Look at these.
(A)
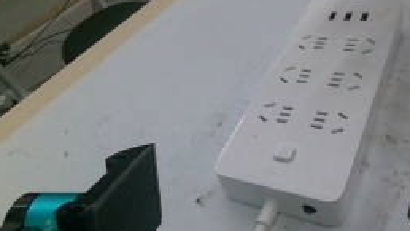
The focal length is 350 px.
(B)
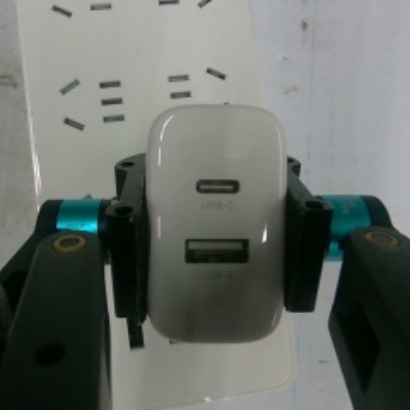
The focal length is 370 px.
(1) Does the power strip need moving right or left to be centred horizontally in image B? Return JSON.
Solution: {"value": "right"}
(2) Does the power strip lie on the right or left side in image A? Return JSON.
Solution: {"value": "right"}
